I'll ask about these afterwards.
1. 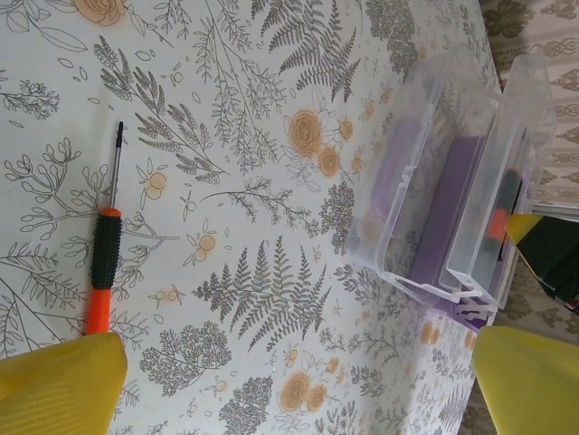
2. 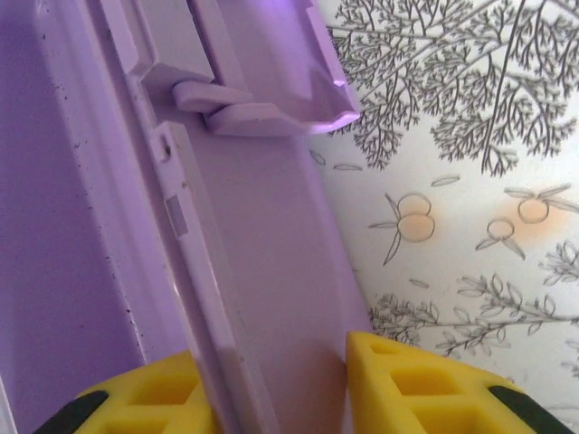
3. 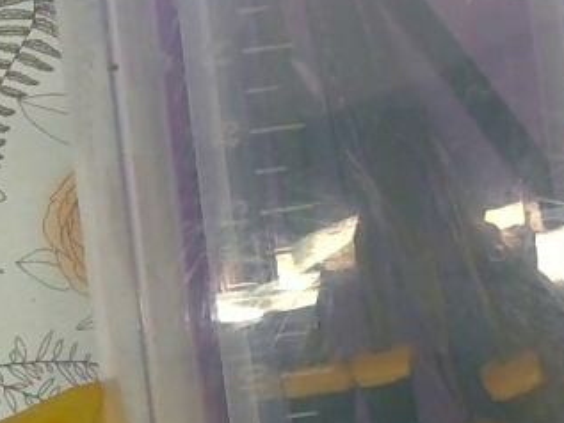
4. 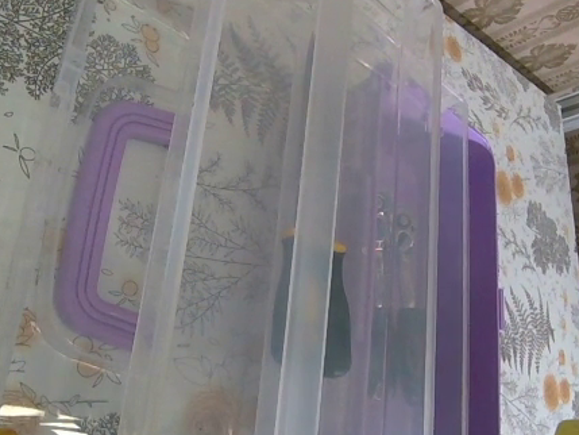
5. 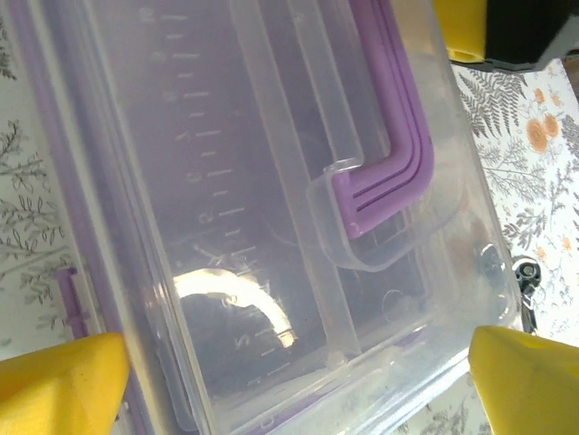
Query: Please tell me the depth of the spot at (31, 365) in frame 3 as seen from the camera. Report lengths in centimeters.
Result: Around 21.1 cm
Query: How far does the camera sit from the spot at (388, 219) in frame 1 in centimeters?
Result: Around 33.5 cm
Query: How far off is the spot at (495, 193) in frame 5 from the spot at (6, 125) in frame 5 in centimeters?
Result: Around 39.3 cm
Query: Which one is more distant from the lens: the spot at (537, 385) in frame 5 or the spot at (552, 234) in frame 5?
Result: The spot at (552, 234) in frame 5
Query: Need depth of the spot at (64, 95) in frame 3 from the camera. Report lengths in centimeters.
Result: Around 21.2 cm
